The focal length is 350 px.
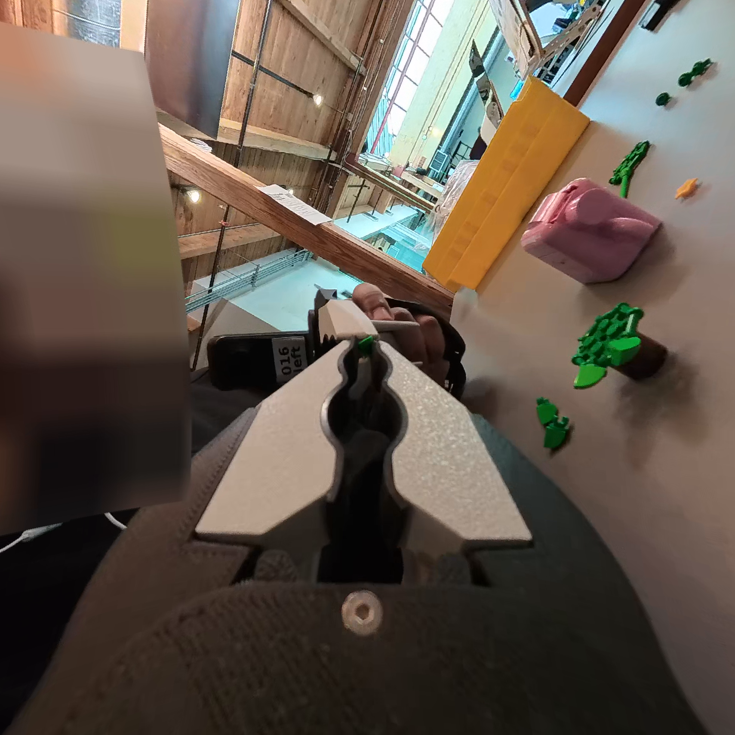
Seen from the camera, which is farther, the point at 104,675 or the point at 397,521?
the point at 397,521

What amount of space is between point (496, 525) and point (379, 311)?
185mm

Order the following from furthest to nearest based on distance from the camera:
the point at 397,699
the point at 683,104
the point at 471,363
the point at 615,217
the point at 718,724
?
the point at 471,363 > the point at 683,104 > the point at 615,217 > the point at 718,724 > the point at 397,699

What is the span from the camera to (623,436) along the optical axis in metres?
0.124

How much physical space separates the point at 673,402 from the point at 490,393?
0.522 ft

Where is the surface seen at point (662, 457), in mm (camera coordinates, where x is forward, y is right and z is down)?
(106, 90, 28)

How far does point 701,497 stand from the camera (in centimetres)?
9.0

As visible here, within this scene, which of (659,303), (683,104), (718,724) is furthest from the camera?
(683,104)

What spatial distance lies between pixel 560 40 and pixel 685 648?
146.0 centimetres

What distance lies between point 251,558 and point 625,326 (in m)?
0.141

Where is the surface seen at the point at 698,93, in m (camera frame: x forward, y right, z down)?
(0.219, 0.203, -0.167)

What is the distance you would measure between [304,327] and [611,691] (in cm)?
471.1

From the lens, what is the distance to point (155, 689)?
0.042 m

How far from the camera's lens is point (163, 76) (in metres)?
2.140

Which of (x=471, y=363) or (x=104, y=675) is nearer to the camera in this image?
(x=104, y=675)

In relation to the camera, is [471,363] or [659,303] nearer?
[659,303]

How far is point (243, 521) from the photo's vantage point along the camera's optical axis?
0.215ft

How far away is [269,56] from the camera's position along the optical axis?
12.229 feet

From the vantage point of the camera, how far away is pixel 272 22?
3.519 meters

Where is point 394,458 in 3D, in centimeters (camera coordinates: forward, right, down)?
(8.1, 0.6, 2.2)

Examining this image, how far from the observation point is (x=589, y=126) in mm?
458

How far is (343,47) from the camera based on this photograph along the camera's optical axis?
446.2 cm

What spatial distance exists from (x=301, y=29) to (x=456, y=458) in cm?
543.3
